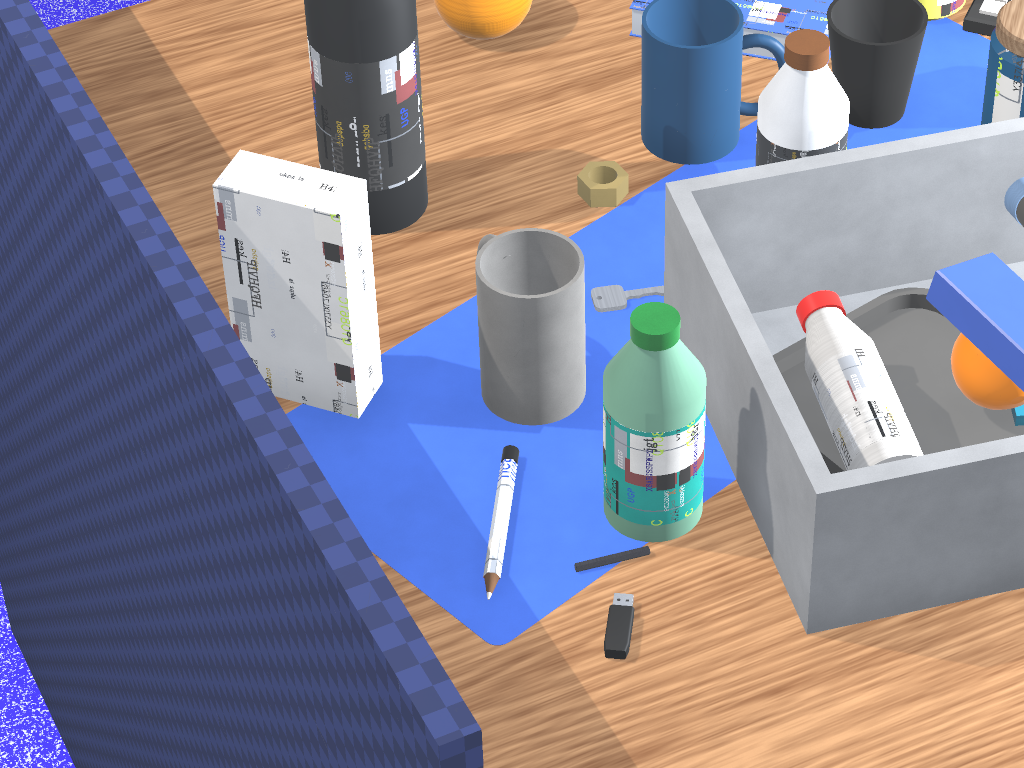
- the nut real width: 0.04 m
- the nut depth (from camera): 1.92 m
